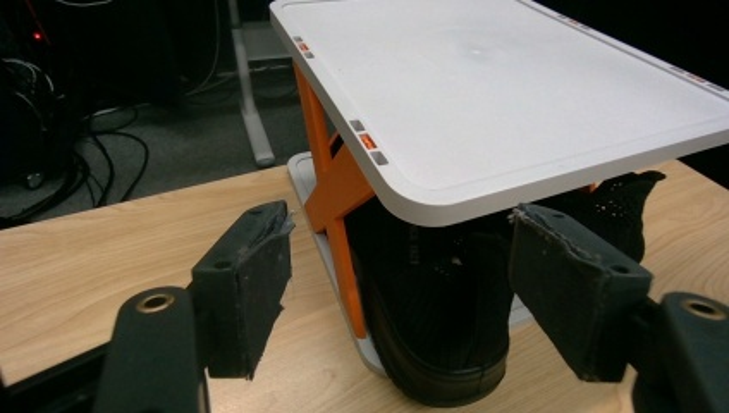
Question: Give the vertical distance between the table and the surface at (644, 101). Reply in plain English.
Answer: Its height is 6.7in.

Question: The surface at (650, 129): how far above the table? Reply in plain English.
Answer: Its height is 6.7in.

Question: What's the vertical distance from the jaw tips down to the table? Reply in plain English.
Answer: I'd estimate 7.4in.

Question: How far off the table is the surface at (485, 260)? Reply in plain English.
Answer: It's 4.8in up.

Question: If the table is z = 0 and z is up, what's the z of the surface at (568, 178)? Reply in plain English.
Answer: Its height is 6.7in.

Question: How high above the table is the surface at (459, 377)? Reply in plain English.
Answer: Its height is 2.1in.

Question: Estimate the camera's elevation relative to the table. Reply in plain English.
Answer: It's 10.7in up.

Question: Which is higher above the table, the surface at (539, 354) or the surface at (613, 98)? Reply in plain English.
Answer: The surface at (613, 98) is higher.

